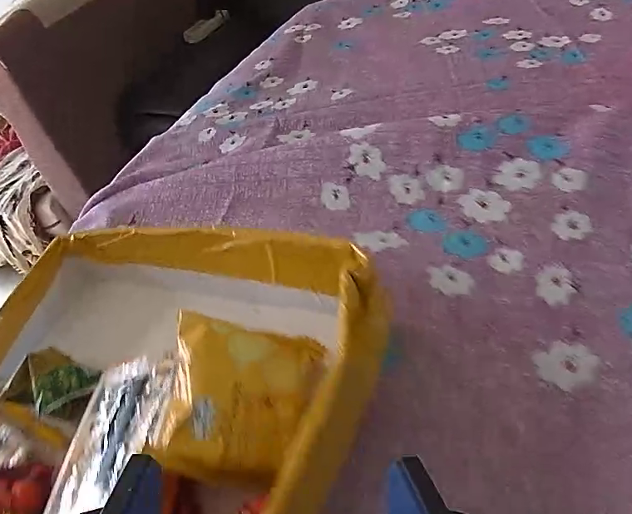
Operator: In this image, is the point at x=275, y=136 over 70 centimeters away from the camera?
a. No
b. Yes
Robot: a. No
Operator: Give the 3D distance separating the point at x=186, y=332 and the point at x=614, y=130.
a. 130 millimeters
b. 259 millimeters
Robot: b. 259 millimeters
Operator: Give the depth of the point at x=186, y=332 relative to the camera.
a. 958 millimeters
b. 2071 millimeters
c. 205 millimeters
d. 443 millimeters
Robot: c. 205 millimeters
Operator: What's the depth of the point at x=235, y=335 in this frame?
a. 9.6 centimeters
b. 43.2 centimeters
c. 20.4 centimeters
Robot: c. 20.4 centimeters
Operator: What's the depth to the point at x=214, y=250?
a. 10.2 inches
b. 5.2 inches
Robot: a. 10.2 inches
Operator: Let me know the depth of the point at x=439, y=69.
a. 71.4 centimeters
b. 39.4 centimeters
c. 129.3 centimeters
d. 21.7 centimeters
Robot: b. 39.4 centimeters
